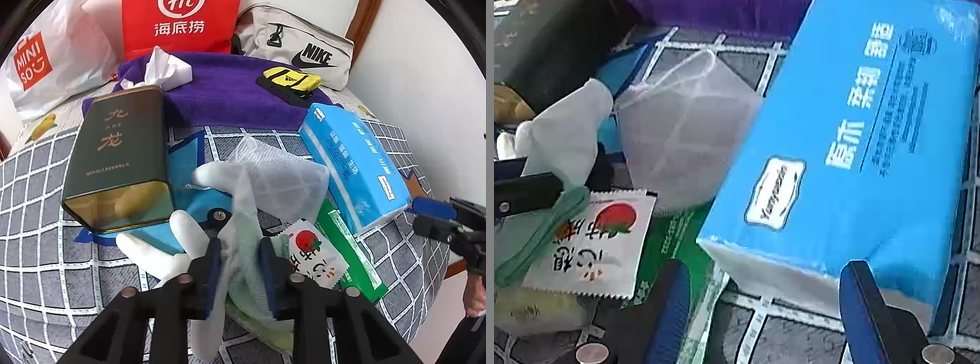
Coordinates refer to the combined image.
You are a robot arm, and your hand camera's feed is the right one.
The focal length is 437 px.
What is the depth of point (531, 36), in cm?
25.5
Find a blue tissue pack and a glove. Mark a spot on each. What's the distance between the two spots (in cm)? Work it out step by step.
Blue tissue pack: at (855, 139), depth ≈ 15.7 cm
Glove: at (568, 125), depth ≈ 21.4 cm
Difference in the image plane ≈ 13.7 cm
Depth difference = 21.4 - 15.7 = 5.7 cm
Distance = sqrt(difference in the image plane^2 + depth difference^2) = sqrt(13.7^2 + 5.7^2) = 14.8 cm
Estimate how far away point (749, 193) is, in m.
0.158
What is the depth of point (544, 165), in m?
0.203
